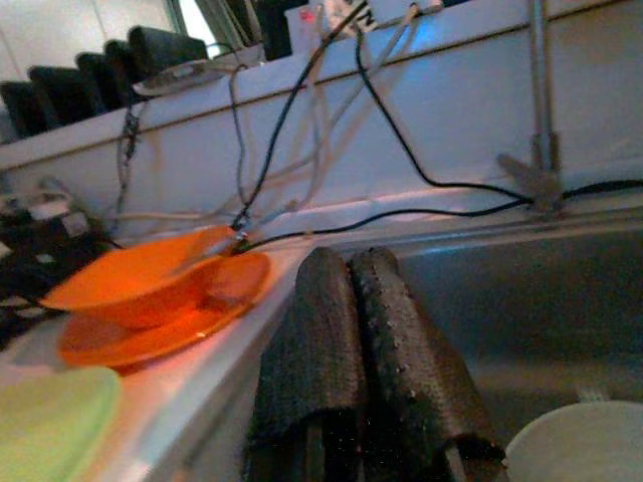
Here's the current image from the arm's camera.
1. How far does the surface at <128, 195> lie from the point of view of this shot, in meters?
0.672
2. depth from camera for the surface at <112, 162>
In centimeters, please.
65.9
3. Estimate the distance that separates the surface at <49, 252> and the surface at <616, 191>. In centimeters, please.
78.4
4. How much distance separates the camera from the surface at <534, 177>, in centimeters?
40.6
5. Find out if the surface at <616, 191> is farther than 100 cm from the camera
no
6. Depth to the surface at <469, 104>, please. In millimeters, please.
468
